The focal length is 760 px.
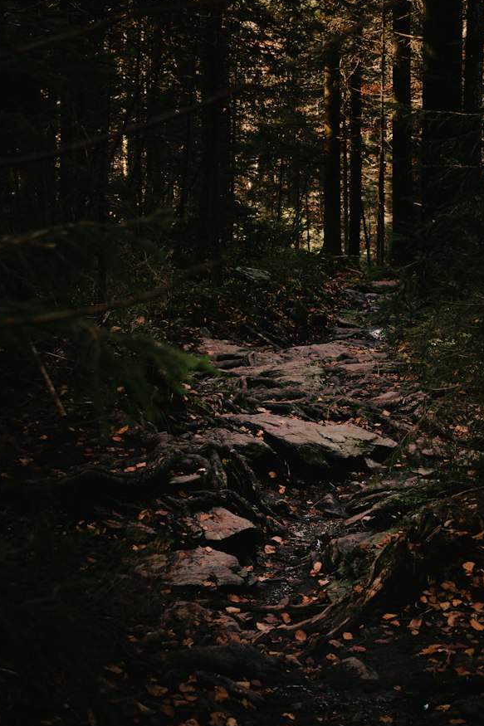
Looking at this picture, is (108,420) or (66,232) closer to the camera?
(66,232)

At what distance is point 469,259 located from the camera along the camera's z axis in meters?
6.35

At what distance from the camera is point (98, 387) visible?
2241 millimetres

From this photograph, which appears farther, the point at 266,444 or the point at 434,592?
the point at 266,444

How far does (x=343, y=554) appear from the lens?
7303mm

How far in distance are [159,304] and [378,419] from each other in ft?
12.8

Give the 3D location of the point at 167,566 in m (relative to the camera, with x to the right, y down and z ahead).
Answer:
(-0.54, 1.48, 5.84)

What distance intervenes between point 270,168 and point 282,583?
23.0 metres

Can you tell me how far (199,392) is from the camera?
33.8 feet

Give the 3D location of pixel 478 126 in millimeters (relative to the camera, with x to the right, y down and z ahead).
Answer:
(2473, -2467, 7541)

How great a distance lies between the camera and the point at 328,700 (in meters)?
5.53

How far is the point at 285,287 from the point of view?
17.0 meters

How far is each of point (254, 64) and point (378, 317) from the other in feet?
20.8

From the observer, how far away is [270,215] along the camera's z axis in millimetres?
26602

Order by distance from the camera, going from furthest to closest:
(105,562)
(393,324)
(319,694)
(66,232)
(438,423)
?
(393,324) > (438,423) > (319,694) > (105,562) > (66,232)

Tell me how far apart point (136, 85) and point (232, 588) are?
629 cm

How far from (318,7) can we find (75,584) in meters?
18.4

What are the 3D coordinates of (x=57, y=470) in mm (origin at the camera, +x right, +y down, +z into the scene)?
(-1675, 965, 7234)

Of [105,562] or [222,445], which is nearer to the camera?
[105,562]

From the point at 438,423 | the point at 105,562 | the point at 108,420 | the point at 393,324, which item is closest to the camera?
the point at 108,420

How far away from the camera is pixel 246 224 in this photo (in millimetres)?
20224

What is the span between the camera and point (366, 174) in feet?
127

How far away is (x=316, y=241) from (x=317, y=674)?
129 ft
